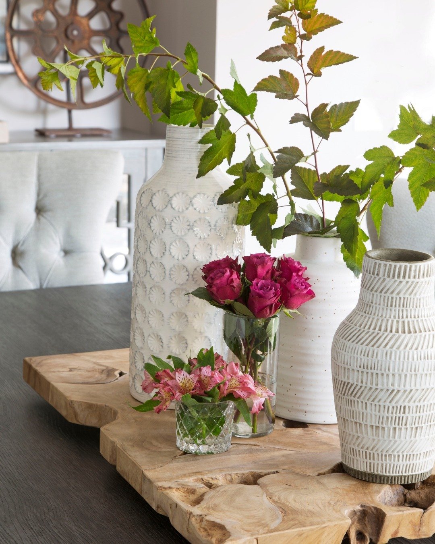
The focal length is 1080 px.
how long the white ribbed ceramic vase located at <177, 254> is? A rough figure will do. 0.4 meters
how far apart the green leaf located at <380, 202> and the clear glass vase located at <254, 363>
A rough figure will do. 0.3 meters
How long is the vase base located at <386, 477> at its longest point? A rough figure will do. 0.1 meters
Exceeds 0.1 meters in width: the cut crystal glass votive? No
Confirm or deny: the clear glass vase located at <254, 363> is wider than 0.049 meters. Yes
